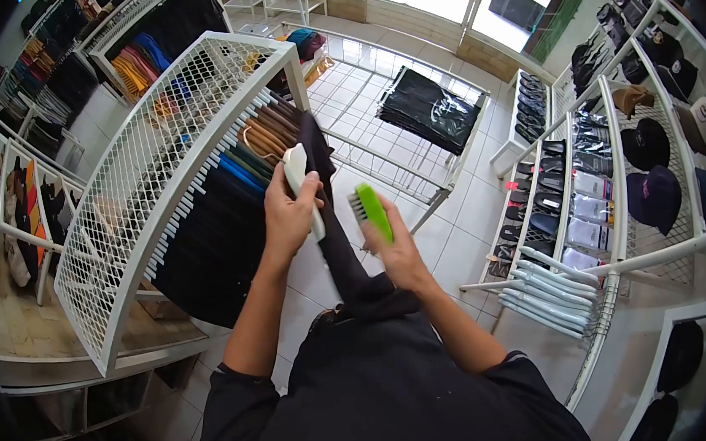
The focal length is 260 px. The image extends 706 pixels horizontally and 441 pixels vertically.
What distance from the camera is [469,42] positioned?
1.651 m

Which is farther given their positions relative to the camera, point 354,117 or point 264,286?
point 354,117

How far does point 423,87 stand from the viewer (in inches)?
41.98

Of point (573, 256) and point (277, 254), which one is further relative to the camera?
point (573, 256)

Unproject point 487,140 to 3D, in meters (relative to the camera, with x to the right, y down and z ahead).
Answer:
(0.985, -0.586, 1.660)

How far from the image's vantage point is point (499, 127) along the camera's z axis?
1.658 metres

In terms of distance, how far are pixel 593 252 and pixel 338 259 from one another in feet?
2.701

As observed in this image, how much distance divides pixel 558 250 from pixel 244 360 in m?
0.903

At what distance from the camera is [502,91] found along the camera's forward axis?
1714 mm

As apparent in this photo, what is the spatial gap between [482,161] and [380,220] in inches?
60.98

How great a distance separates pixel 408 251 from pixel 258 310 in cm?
21.9

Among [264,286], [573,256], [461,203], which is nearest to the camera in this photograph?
[264,286]

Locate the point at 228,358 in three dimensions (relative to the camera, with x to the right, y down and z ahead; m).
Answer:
(-0.185, 0.206, 0.316)

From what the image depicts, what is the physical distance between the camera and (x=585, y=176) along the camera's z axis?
2.175 feet

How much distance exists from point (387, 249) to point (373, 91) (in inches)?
43.64

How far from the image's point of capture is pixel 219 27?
1.362m

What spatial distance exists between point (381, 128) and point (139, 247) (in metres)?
1.044

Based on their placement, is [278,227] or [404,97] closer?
[278,227]

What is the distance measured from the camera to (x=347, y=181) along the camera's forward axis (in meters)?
1.493

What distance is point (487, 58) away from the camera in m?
1.658

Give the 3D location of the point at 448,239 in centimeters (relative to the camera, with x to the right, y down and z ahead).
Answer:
(56.7, 11.5, 147.7)

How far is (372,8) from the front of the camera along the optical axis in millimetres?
1822

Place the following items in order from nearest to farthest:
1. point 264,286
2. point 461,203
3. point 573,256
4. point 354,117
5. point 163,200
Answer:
point 264,286
point 163,200
point 573,256
point 354,117
point 461,203
